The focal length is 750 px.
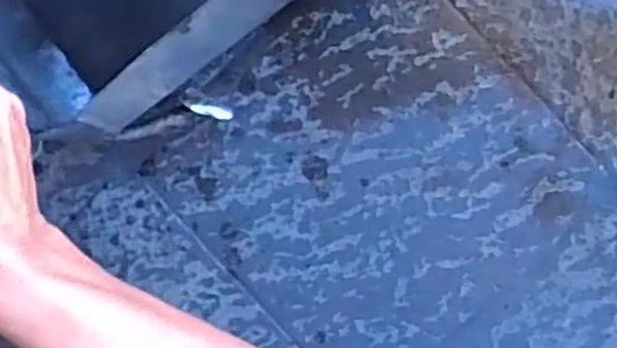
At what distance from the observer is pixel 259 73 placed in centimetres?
64.2

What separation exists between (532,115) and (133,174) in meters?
0.345

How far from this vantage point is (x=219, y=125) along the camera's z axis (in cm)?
65.4

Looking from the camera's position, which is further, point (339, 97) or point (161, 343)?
point (339, 97)

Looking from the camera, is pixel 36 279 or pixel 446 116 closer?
pixel 36 279

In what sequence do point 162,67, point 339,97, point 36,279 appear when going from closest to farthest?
point 36,279, point 162,67, point 339,97

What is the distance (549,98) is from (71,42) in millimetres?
394

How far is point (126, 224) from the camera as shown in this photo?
68.7 cm

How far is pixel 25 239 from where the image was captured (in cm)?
37.8

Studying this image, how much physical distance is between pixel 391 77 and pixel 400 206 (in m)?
0.107

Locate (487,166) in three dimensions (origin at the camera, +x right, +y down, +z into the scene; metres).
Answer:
(0.146, -0.006, 0.602)

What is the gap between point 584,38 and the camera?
0.572 metres

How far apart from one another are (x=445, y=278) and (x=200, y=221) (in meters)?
0.217

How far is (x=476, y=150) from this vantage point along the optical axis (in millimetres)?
603

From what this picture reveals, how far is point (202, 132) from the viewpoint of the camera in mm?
660

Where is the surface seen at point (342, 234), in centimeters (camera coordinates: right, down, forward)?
(3.0, 5.1, 64.1)

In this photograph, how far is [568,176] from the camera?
23.09 inches

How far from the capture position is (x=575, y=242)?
0.593 meters

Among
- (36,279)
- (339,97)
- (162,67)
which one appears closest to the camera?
(36,279)

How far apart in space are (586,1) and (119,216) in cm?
43.5

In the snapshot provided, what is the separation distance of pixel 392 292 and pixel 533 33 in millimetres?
244

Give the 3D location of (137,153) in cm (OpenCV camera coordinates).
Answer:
(-14.5, -1.8, 67.9)
